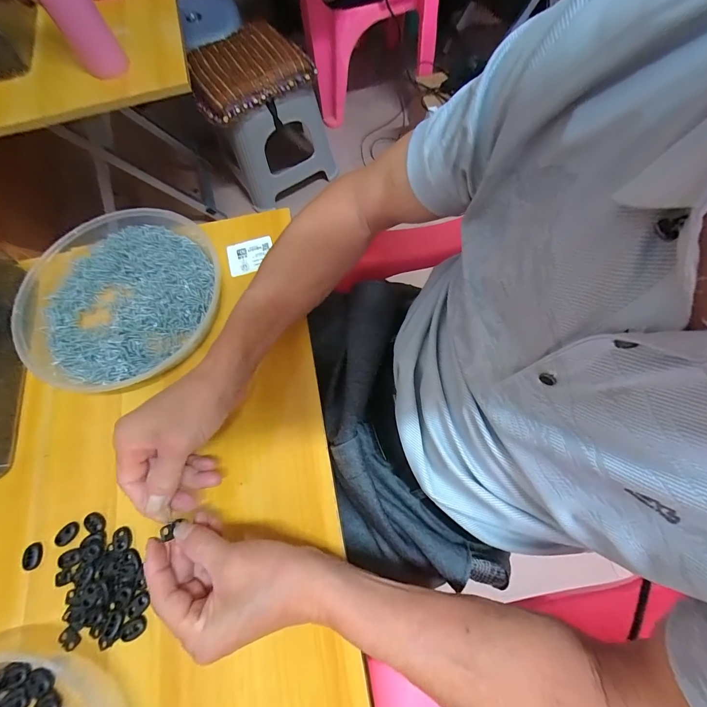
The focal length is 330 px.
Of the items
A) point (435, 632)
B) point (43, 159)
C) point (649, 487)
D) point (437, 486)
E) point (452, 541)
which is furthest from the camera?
point (43, 159)

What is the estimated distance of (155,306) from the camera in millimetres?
388

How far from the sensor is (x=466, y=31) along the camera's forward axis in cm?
124.4

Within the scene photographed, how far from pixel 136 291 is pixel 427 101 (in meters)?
0.911

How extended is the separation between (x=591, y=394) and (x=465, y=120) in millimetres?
211

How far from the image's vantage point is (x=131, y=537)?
32.6 cm

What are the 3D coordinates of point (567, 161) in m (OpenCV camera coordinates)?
(0.128, -0.115, 0.194)

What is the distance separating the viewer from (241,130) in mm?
831

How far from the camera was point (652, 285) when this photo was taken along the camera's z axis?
0.158 m

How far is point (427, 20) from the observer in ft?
3.077

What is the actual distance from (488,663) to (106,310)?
0.510 meters

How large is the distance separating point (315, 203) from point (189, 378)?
215 mm

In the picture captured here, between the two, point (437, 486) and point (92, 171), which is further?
point (92, 171)

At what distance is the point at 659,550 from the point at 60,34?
0.980 m

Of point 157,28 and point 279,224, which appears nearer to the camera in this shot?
point 279,224

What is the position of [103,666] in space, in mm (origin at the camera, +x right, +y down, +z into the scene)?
(-215, 269, 295)

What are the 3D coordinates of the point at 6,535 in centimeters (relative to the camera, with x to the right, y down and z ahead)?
(-34.0, 17.7, 33.4)

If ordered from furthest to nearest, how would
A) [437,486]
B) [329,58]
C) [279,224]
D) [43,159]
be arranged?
[329,58], [43,159], [279,224], [437,486]

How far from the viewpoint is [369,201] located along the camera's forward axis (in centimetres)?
33.3

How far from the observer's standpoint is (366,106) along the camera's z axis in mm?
1149

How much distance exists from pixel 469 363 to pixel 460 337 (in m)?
0.026

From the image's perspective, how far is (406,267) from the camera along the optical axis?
448mm

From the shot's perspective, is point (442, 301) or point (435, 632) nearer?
point (435, 632)
